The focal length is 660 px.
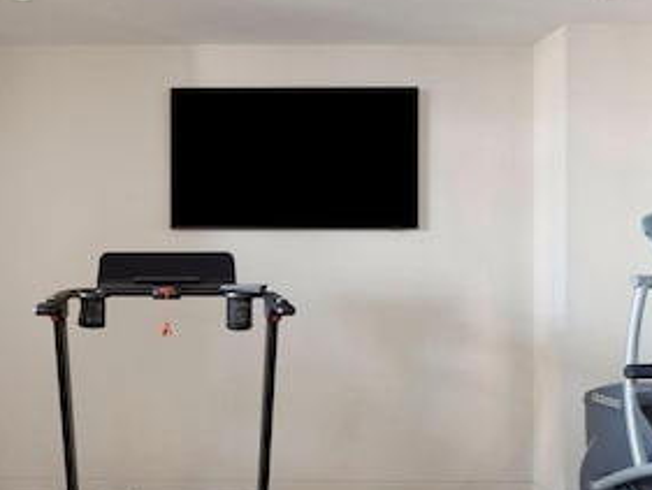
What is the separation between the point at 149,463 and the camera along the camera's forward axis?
3573 mm

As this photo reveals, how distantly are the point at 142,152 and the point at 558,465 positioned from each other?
2857 millimetres

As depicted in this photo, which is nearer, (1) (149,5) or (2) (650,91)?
(1) (149,5)

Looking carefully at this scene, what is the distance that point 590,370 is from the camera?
3.85 m

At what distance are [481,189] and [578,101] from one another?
0.64 meters

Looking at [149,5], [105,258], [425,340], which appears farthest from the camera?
[425,340]

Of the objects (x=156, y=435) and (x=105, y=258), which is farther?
(x=156, y=435)

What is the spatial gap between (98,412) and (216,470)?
2.50ft

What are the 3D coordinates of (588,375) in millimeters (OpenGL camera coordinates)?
(1342, -712, -3854)

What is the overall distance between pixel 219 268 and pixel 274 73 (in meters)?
1.68

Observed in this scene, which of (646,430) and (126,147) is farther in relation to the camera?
(126,147)

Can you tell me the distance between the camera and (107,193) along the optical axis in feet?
12.0

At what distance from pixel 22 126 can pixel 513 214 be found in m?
2.88

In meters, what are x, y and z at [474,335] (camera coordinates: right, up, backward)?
(0.80, -0.53, -4.01)

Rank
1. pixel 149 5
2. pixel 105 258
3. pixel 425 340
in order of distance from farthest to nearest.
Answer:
pixel 425 340, pixel 149 5, pixel 105 258

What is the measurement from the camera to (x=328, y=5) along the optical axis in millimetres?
3422

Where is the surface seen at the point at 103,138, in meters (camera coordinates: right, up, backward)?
(-1.29, 0.62, -3.66)

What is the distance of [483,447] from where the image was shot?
3.98 m

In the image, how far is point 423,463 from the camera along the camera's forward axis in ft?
12.8

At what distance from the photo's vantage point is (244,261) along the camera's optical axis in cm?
378

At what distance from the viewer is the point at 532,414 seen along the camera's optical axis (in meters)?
4.06

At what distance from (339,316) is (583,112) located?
1.68m

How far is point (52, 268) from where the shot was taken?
3548mm
